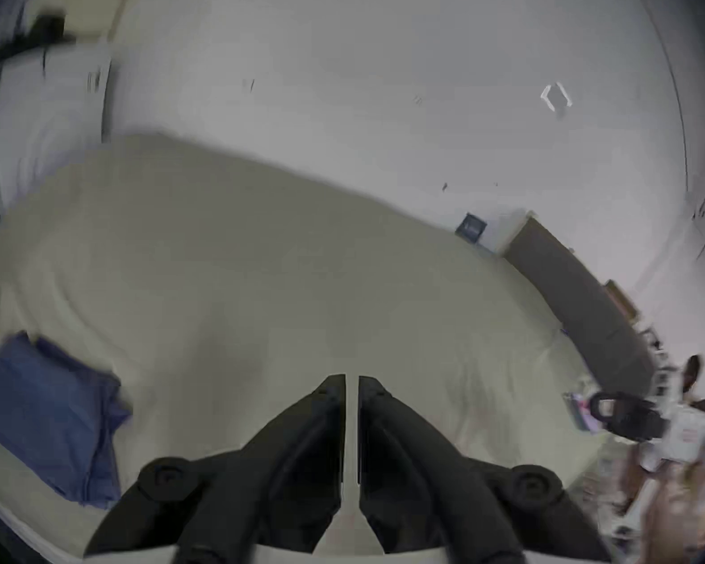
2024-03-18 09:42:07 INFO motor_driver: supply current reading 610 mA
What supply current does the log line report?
610 mA
How far is the spot seen at <575, 298> away from the spot at <460, 244> (mm)? Number only.
656
Please report the distance between the lens and the spot seen at <575, 298>. Report lengths in mm. Number only.
871
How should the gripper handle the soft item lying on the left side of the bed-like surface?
The gripper should pinch a raised fold of the fabric and lift it gently.
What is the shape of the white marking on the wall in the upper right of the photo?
The marking resembles a hexagon with gaps in its outline.
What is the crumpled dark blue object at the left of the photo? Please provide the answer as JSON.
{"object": "folded piece of fabric, possibly a garment"}
